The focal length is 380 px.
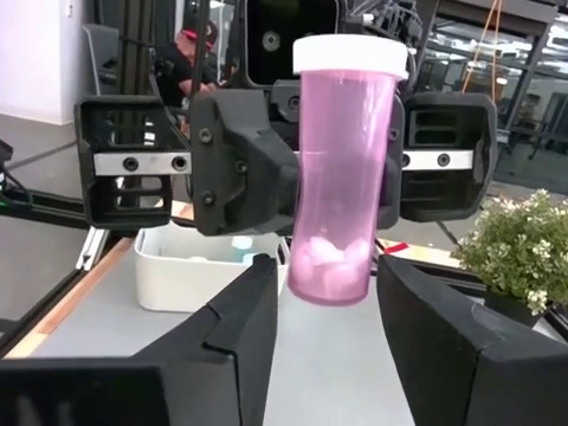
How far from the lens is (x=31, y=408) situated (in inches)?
1.44

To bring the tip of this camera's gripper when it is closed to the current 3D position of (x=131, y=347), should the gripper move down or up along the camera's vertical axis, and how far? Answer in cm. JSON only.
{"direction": "down", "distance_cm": 12.8}

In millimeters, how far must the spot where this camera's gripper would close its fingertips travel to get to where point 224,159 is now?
62

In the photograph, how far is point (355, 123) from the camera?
93 millimetres

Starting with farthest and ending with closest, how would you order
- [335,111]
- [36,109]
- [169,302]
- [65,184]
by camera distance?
[36,109] > [65,184] > [169,302] > [335,111]

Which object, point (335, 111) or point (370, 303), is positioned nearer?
point (335, 111)

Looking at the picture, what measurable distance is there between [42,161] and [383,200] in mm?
3249

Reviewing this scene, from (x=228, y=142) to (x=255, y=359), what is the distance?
8.2 cm

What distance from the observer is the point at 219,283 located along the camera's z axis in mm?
473

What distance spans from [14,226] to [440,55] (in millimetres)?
4245

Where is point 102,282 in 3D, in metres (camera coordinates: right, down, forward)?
(-0.238, 0.091, 0.516)

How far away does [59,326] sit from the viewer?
0.43 meters

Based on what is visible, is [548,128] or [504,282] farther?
[548,128]

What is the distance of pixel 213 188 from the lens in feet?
0.48

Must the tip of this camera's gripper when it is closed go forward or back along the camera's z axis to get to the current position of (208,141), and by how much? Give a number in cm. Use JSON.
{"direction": "forward", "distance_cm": 3.4}

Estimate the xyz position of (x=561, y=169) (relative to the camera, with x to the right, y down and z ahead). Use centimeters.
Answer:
(316.0, -49.1, 422.5)

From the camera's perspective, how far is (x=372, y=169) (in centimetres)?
9.7

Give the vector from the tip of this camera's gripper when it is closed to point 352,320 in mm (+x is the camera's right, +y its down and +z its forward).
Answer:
(80, 130, 423)

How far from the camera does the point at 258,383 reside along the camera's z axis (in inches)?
3.14

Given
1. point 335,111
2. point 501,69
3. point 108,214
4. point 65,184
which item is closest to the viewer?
point 335,111

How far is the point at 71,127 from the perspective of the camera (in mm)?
3752

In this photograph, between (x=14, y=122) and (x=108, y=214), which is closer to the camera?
(x=108, y=214)

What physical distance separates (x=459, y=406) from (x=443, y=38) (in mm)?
4522

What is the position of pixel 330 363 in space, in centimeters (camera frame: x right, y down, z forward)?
(5.5, 17.6, 45.0)

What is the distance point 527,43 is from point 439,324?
4.88 metres

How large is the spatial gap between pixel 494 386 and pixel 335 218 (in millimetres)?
51

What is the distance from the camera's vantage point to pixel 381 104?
0.09 meters
